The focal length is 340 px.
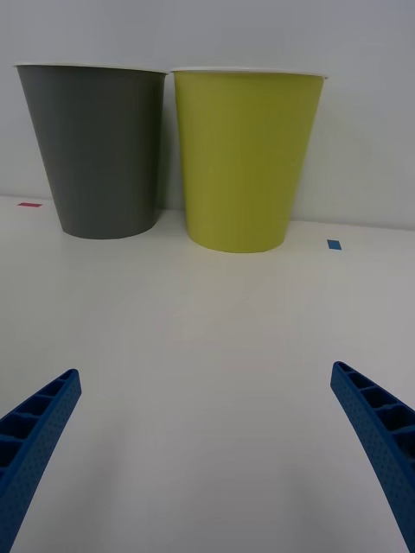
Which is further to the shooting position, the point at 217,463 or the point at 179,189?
the point at 179,189

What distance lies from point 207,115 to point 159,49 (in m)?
0.22

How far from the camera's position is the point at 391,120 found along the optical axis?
0.54 meters

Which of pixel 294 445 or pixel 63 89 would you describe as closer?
pixel 294 445

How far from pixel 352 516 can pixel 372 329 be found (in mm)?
194

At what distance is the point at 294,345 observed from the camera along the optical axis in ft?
1.04

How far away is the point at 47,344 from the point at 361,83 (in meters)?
0.56

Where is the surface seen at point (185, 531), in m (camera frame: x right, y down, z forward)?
(-0.011, 0.135, 0.178)

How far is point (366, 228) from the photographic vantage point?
61.1 cm

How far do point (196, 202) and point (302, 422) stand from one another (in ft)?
1.10

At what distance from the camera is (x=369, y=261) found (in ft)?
1.59

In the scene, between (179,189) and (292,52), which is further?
(179,189)

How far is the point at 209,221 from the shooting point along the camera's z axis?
0.48 meters

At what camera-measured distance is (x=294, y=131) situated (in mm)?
420

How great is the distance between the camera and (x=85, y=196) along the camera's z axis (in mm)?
485

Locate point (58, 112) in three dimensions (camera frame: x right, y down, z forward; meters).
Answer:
(-0.187, -0.208, 0.424)

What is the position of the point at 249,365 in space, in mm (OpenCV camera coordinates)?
(37, 76, 292)

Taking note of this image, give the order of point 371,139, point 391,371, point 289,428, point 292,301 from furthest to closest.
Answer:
1. point 371,139
2. point 292,301
3. point 391,371
4. point 289,428

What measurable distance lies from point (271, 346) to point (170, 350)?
92 millimetres

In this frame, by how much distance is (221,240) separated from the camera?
491mm

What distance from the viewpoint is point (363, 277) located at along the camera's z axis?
1.446 ft

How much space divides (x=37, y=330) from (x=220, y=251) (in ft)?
0.88

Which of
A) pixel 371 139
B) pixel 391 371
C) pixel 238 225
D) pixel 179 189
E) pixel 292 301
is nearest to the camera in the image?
pixel 391 371
